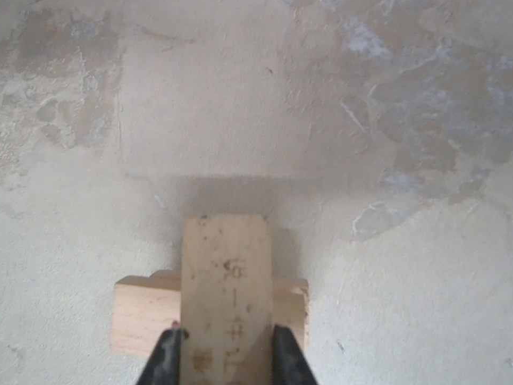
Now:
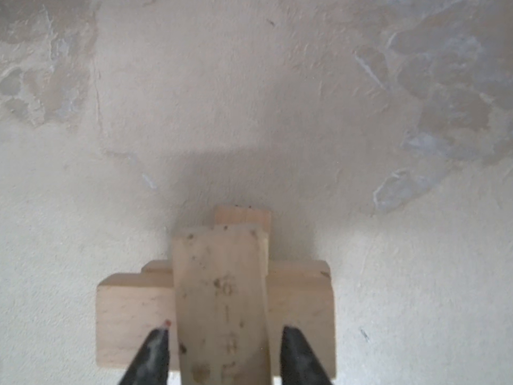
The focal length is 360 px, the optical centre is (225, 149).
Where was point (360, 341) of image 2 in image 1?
[337, 352]
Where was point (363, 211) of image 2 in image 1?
[343, 238]
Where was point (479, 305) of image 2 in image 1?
[443, 327]
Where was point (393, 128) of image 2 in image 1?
[372, 166]
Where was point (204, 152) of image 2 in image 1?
[208, 179]
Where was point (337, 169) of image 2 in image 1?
[322, 200]
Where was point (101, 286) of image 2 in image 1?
[117, 285]
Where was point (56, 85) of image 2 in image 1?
[85, 115]
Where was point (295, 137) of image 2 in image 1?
[287, 170]
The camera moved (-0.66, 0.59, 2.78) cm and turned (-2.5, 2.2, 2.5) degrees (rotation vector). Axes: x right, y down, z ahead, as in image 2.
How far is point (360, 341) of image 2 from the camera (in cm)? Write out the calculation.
Match in image 1: (337, 352)
Lens distortion: small, but non-square pixels can throw off triangulation
Depth ≈ 16.0 cm
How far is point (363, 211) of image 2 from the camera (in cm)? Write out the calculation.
Match in image 1: (343, 238)
Lens distortion: small, but non-square pixels can throw off triangulation
Depth ≈ 16.3 cm
